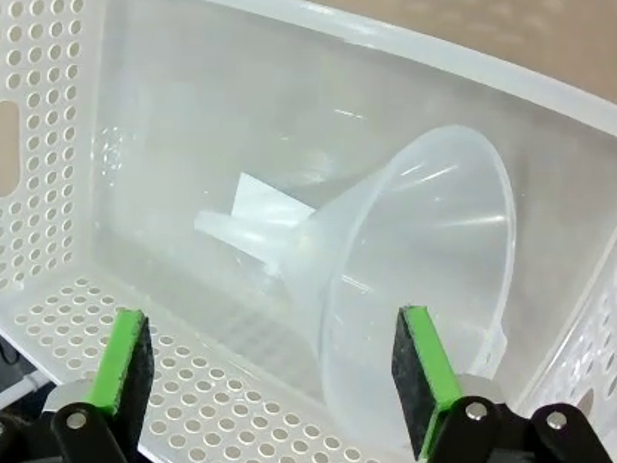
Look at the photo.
Pixel x=356, y=291 has a depth from the camera of 0.237 m.
Between pixel x=524, y=279 and pixel x=362, y=459, the nearer to the camera turns out to be pixel x=524, y=279.
In camera coordinates, pixel x=435, y=63 has a depth of 0.117 m.
The distance separating pixel x=435, y=63 and pixel x=362, y=459 is roughly 0.204 m.
Measured from the camera, pixel x=134, y=261 is 0.304 m away.
The distance between the camera and pixel x=602, y=61 comes out to 0.156 m.
